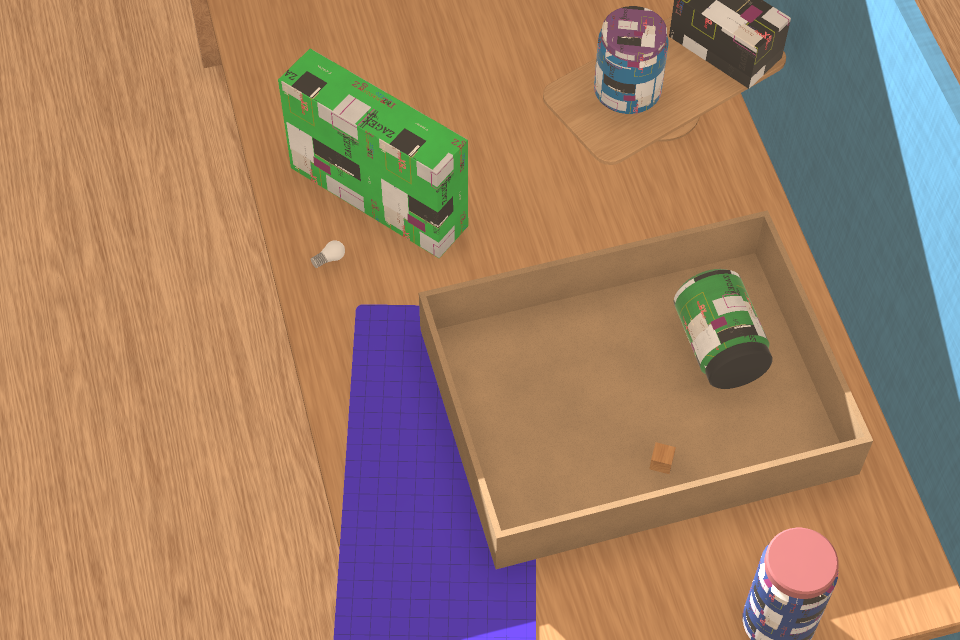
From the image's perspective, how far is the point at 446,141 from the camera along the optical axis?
186.0 cm

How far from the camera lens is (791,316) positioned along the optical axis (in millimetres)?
1902

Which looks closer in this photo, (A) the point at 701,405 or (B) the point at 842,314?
(A) the point at 701,405

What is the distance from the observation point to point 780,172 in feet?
7.25

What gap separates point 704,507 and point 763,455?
0.10 m

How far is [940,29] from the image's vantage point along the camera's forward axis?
2954mm

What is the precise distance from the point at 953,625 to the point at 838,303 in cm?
49.0

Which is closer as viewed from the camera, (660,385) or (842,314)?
(660,385)

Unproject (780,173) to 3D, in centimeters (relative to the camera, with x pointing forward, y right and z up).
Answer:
(220.9, 38.4, 18.7)

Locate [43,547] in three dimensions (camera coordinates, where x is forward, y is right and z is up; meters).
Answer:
(2.436, -0.615, -0.320)

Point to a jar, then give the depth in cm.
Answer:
(791, 586), 159.9 cm

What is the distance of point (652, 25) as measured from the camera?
1934 millimetres

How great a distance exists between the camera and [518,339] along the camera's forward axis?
191.2cm

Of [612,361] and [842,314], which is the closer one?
[612,361]

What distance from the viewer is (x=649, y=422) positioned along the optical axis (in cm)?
185.7

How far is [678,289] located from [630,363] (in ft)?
0.37

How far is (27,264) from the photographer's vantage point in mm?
2691

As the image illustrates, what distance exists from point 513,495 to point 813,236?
1.893 feet
